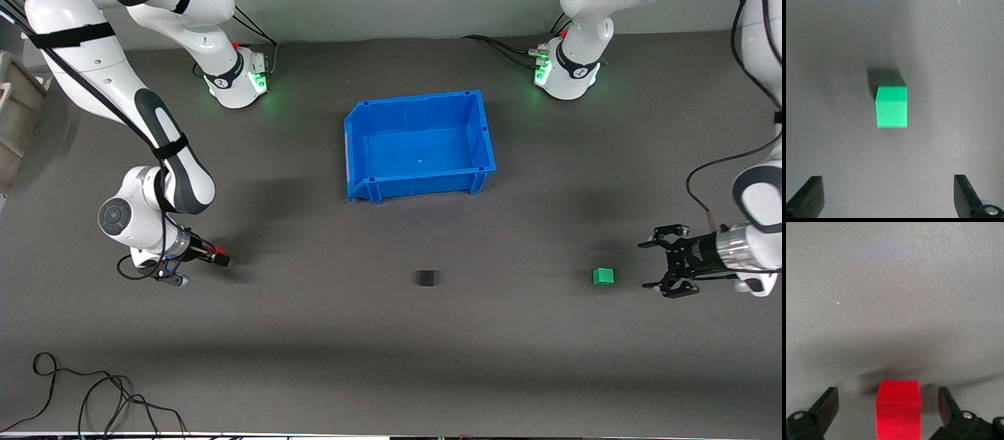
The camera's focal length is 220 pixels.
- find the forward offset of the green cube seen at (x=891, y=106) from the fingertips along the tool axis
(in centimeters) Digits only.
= 9.3
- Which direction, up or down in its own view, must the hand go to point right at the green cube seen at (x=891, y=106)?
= up
